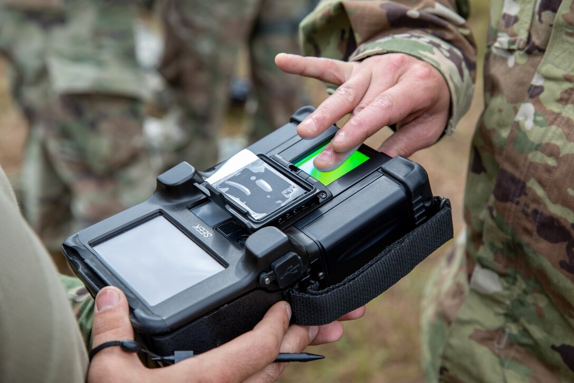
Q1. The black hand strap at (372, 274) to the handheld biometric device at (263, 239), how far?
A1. 3 in

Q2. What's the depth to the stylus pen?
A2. 19 in

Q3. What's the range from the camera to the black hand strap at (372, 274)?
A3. 19 in

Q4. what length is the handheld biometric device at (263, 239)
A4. 8 in

